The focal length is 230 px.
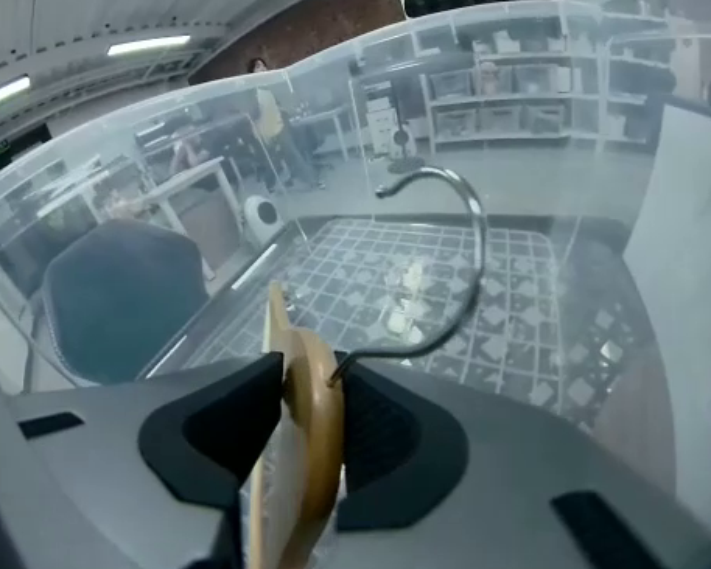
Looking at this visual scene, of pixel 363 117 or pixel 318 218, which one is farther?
pixel 318 218

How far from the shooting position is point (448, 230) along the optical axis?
34.7cm

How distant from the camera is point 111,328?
19.2cm

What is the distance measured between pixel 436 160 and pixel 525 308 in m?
0.222

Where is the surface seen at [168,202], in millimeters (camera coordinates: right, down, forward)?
(-230, -94, 220)

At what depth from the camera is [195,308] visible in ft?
0.995

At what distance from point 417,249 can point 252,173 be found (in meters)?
0.284

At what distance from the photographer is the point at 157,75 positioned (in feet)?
7.223

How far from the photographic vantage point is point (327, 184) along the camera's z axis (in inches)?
16.38

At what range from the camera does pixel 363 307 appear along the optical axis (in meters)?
0.285

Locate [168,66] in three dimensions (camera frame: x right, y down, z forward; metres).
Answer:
(-3.394, -3.975, 2.266)

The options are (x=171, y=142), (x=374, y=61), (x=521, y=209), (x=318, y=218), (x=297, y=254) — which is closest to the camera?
(x=171, y=142)

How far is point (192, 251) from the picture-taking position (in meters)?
0.275

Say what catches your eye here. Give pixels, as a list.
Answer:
- metal hook [481, 249]

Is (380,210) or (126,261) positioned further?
(380,210)

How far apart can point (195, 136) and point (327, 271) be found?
0.864ft

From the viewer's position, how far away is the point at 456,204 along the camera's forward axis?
0.334m

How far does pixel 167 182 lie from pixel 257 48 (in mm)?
4548
